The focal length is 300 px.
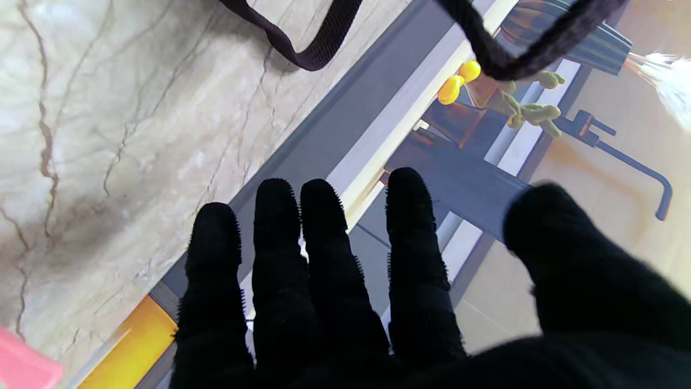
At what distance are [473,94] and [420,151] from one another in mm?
125

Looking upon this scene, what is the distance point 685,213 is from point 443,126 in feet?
1.023

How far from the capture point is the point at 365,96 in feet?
1.460

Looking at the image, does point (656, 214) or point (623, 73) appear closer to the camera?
point (656, 214)

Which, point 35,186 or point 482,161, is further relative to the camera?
point 482,161

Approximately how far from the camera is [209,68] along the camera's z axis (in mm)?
226

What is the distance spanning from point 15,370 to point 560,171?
51.1 centimetres

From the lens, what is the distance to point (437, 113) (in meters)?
0.419

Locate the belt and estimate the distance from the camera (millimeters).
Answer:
(319, 43), 319 millimeters

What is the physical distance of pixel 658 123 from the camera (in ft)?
1.322

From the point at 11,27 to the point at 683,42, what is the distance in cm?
78.2

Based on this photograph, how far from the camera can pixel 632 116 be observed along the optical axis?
1.339 feet

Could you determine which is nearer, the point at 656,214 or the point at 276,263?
the point at 276,263

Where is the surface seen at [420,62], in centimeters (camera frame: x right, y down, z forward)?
(11.8, -20.8, 46.3)

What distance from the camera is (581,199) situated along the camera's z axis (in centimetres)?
36.3

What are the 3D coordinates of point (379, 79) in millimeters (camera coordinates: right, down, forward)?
(53, -177, 455)

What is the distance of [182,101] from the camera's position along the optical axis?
0.223 meters

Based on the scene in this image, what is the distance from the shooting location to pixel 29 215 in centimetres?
17.4
